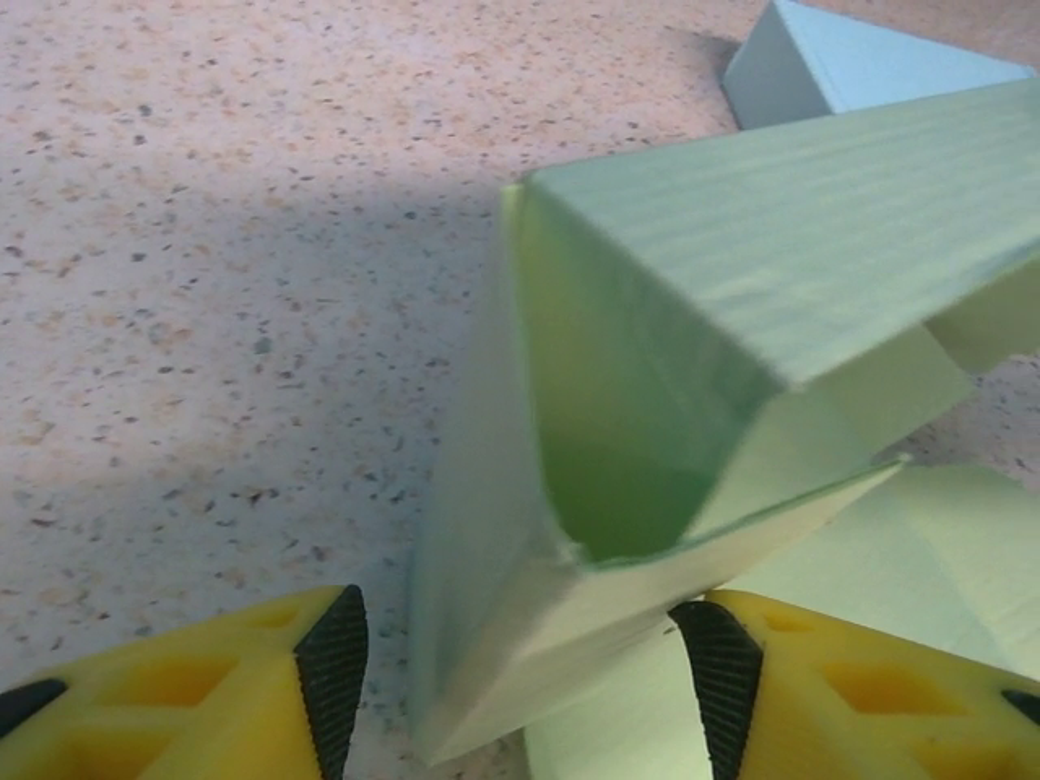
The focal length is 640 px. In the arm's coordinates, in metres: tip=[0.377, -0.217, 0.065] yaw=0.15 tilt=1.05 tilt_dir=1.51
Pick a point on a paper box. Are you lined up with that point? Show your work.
Paper box: at (806, 64)
Spot straight below the gripper: (446, 666)
Error right in the image: about 0.111 m
Error up in the image: about 0.209 m
Image right, in the arm's axes = (cos(yaw), sin(yaw)) = (cos(0.15), sin(0.15)) = (0.989, 0.149)
Image up, in the arm's axes = (-sin(yaw), cos(yaw)) = (-0.149, 0.989)
Move = error right * image right + error up * image up = 0.111 * (0.989, 0.149) + 0.209 * (-0.149, 0.989) = (0.079, 0.223) m
New position = tip + move = (0.377, -0.217) + (0.079, 0.223) = (0.456, 0.006) m
Length of the move = sqrt(0.079^2 + 0.223^2) = 0.237 m
Lined up (within 0.02 m)? 0.237 >= 0.02, so no
